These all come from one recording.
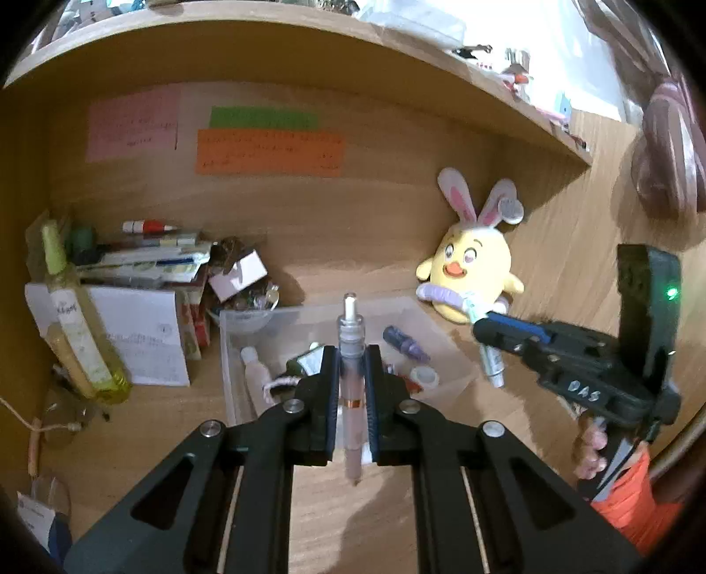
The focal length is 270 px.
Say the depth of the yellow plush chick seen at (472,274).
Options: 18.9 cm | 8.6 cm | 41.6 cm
41.6 cm
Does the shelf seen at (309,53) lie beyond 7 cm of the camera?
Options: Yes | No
Yes
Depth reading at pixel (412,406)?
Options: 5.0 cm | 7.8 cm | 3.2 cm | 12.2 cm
7.8 cm
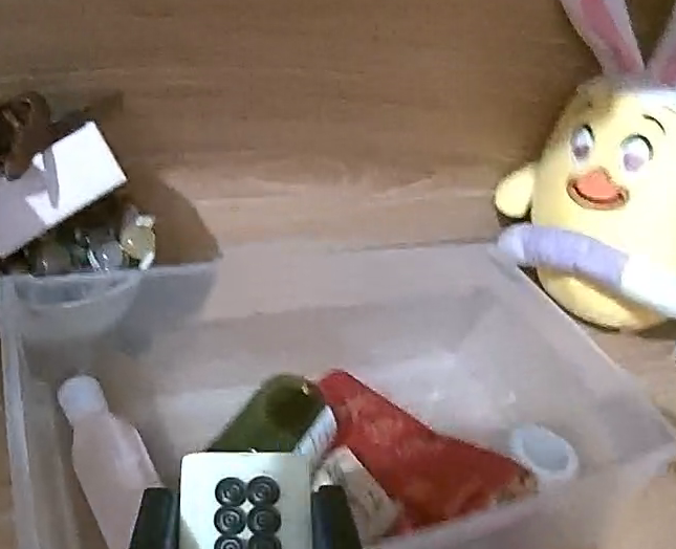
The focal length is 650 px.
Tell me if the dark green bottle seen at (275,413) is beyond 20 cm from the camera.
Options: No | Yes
Yes
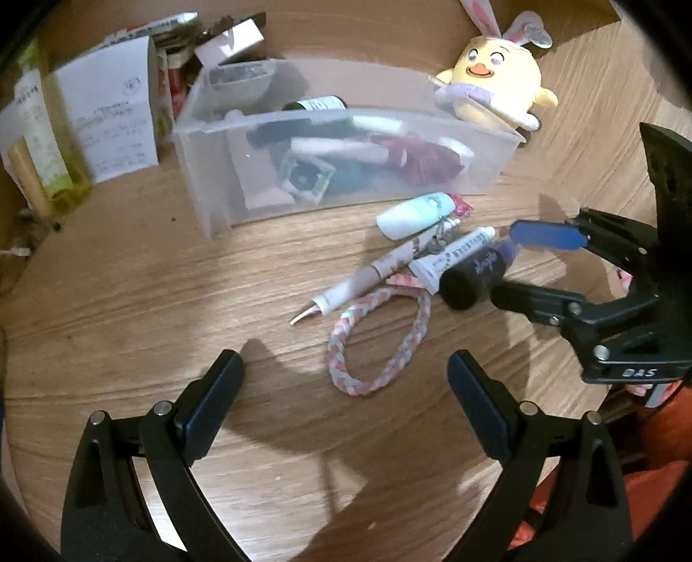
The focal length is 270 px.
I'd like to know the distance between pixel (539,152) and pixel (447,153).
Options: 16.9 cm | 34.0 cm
34.0 cm
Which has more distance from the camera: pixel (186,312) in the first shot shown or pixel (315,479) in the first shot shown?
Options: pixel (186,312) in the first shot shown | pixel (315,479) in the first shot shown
pixel (186,312) in the first shot shown
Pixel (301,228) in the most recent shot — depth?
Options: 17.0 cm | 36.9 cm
17.0 cm
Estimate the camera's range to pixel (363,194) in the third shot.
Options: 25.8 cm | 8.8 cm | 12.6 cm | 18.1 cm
18.1 cm
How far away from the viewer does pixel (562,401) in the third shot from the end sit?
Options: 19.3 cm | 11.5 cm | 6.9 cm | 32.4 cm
32.4 cm
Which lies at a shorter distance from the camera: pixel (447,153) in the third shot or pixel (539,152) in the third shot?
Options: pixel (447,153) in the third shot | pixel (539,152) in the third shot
pixel (447,153) in the third shot
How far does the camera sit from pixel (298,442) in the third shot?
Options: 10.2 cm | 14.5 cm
10.2 cm
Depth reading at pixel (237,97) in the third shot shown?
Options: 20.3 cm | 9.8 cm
20.3 cm
